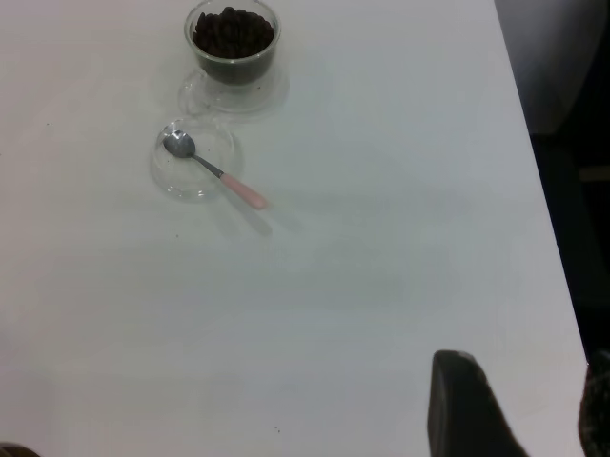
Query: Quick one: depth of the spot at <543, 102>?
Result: Approx. 106.3 centimeters.
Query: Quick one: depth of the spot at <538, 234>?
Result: Approx. 52.3 centimeters.
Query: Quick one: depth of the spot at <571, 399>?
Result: Approx. 45.4 centimeters.
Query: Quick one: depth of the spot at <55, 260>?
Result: Approx. 49.6 centimeters.
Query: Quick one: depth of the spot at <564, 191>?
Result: Approx. 89.3 centimeters.
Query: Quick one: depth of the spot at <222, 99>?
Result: Approx. 58.8 centimeters.
